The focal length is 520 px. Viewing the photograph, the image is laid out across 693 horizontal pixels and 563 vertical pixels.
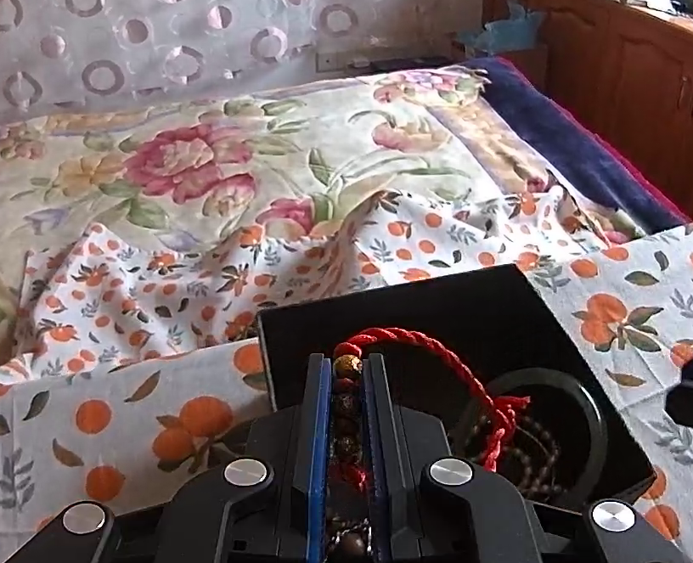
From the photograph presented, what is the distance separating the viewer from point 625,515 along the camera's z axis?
6.4 centimetres

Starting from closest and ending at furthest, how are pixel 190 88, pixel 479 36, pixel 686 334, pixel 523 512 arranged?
pixel 523 512 → pixel 686 334 → pixel 479 36 → pixel 190 88

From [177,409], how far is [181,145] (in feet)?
2.967

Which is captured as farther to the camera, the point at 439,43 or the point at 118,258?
the point at 439,43

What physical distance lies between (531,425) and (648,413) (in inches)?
3.29

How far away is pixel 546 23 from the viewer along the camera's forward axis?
1.667 meters

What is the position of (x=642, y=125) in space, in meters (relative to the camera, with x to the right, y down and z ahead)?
(0.930, -0.473, 1.396)

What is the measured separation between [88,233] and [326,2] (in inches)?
58.86

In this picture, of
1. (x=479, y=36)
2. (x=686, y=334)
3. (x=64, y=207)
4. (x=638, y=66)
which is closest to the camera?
(x=686, y=334)

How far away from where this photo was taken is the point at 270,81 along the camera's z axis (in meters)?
1.956

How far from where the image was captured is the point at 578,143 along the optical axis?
3.350 ft

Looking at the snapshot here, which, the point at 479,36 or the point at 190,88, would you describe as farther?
the point at 190,88

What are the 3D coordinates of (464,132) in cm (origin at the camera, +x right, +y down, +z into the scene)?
(25.6, -31.7, 107.4)

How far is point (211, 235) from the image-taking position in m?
0.822

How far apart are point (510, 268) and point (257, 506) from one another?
0.647 ft

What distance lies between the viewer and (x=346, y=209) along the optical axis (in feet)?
2.836

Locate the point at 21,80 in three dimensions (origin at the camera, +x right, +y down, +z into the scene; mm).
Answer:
(-1236, -737, 1593)

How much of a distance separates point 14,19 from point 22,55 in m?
0.145

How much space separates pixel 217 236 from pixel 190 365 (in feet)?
1.874

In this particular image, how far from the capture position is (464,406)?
23.1 centimetres

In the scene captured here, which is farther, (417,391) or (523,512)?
(417,391)

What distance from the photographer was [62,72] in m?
1.640

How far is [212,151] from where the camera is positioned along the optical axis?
1022 millimetres
